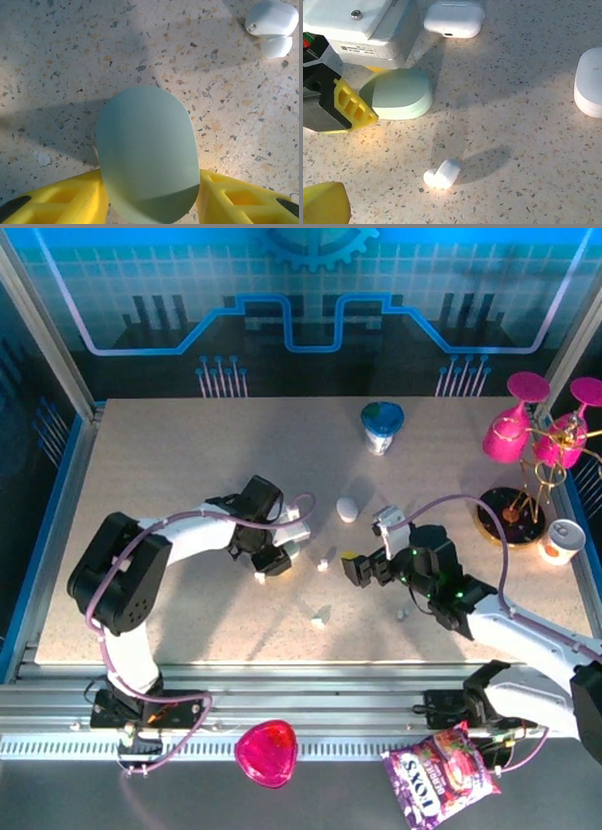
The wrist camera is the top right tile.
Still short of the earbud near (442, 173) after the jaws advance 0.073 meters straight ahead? Yep.
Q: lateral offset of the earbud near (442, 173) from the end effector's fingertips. Maybe 0.041 meters left.
